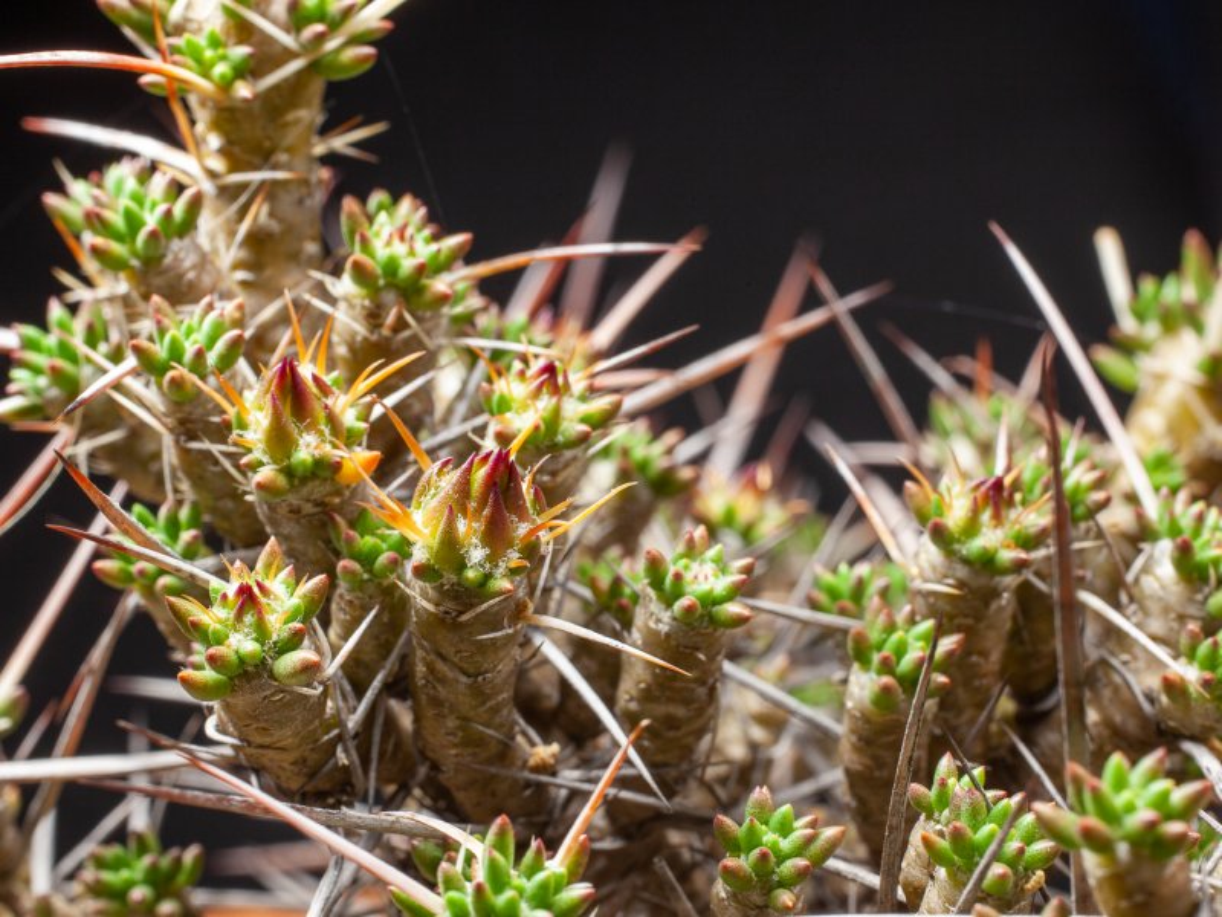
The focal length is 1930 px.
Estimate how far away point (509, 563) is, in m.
0.145
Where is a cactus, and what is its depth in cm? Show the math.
Pixel: (471, 618)
Edge pixels: (468, 459), (471, 816)
Size in the image = √((471 - 468)² + (816 - 459)²) = 357 px
True size ≈ 2.8 cm
Depth = focal length × true size / size in the image = 1930 × 2.8 / 357 = 15.1 cm
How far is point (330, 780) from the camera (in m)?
0.163
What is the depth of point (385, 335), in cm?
16.8
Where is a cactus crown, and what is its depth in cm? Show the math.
Pixel: (471, 521)
Edge pixels: (378, 517), (549, 520)
Size in the image = √((549 - 378)² + (520 - 517)²) = 171 px
True size ≈ 1.3 cm
Depth = focal length × true size / size in the image = 1930 × 1.3 / 171 = 14.7 cm
